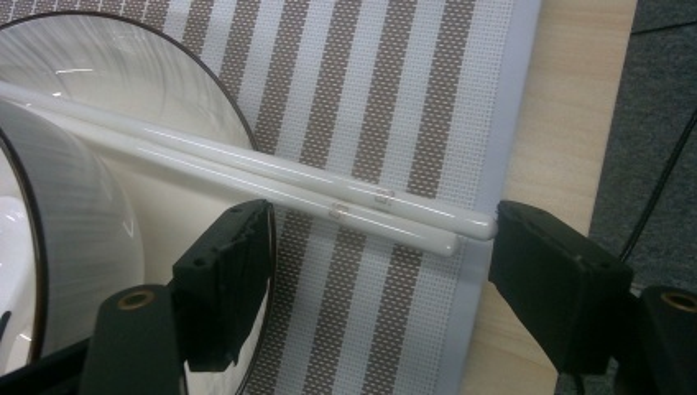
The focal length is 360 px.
1. Please determine how far apart the striped mat near (387, 91) and the spot at pixel (150, 152) are. Answer in a sentence.
Measured point to point, the striped mat near (387, 91) and the spot at pixel (150, 152) are 0.090 m apart.
2. camera to the striped mat near (387, 91) distance pls
Answer in a sentence.
The z-distance from the camera to the striped mat near (387, 91) is 0.145 m.
3. How far does the spot at pixel (326, 203) lie from the point of view of this shot? Answer in a sentence.
The depth of the spot at pixel (326, 203) is 0.122 m.
4. What's the length of the vector from the spot at pixel (561, 346) to the spot at pixel (180, 147)? Answer in a sentence.
Measured point to point, the spot at pixel (561, 346) and the spot at pixel (180, 147) are 0.123 m apart.
5. Is the spot at pixel (180, 147) or is the spot at pixel (558, 249) the farther one from the camera? Answer in a sentence.
Depth comparison of the spot at pixel (180, 147) and the spot at pixel (558, 249): the farther is the spot at pixel (180, 147).
6. What's the camera's distance to the spot at pixel (561, 346)? Answer in a sentence.
The spot at pixel (561, 346) is at a depth of 0.072 m.
7. What's the camera depth reading for the spot at pixel (18, 35)? Answer in a sentence.
Looking through the camera, the spot at pixel (18, 35) is about 0.141 m away.
